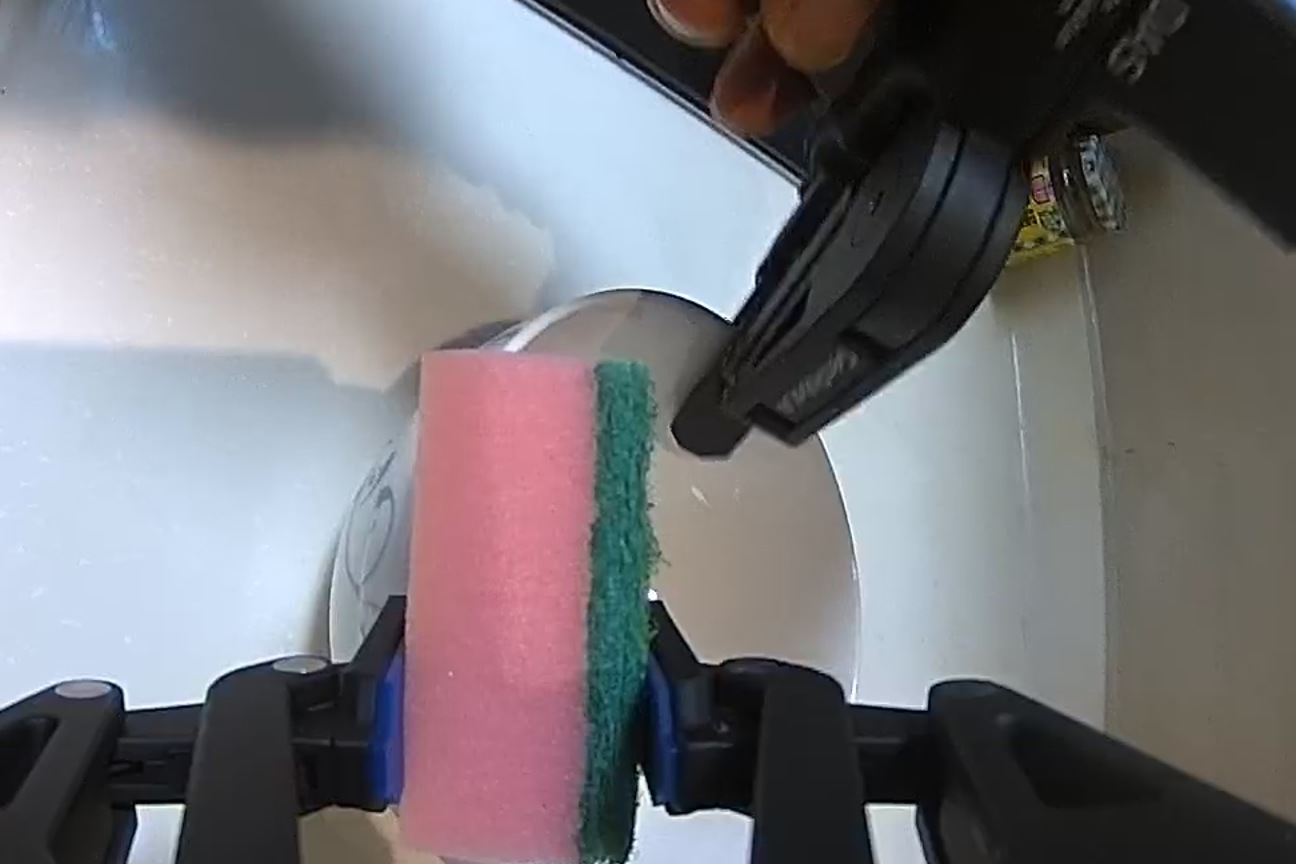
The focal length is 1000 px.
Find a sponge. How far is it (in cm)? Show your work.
Pixel: (526, 588)
Edge pixels: (408, 595), (651, 607)
Span in pixels = √((651 − 408)² + (607 − 595)²) = 243 px
Real span ≈ 3.0 cm
Distance from the camera = focal length × real span ÷ span in pixels = 1000 × 3.0 ÷ 243 = 12.3 cm
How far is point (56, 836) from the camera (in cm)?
6.4
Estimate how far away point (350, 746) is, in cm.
9.8
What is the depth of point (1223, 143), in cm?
13.6
